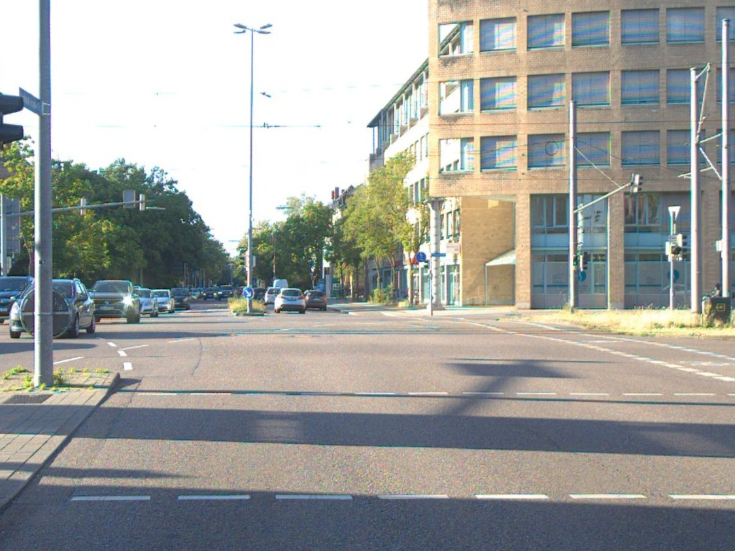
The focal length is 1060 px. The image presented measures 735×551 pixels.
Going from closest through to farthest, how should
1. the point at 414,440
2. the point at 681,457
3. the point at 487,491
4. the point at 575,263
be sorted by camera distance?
the point at 487,491
the point at 681,457
the point at 414,440
the point at 575,263

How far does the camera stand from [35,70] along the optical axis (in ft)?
44.9

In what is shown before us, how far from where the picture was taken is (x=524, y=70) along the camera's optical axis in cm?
6649

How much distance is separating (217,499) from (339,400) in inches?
221

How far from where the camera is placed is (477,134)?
67.1 metres

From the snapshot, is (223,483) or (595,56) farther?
(595,56)

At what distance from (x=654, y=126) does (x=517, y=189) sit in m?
8.78

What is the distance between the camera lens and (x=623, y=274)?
65.9 m

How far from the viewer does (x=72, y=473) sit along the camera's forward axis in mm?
8110

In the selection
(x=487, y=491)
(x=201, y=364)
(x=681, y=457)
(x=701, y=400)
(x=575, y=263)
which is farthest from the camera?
(x=575, y=263)

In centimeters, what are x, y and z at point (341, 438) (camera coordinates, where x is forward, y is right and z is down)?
(1000, -24, 147)

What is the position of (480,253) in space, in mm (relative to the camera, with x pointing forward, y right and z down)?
(77917, 8215, -1480)

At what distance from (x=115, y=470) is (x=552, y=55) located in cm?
6119

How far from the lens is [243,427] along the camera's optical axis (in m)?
10.5

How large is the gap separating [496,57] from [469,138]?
5.04 metres

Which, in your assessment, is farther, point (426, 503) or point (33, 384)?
point (33, 384)

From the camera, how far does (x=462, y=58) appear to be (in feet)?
221

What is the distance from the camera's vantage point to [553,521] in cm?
691

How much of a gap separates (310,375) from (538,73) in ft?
176

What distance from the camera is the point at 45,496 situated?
722cm

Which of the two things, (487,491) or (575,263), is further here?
(575,263)

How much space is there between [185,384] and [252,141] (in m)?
42.1

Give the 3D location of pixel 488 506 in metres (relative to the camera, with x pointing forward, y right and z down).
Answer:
(7.07, 0.80, 1.45)
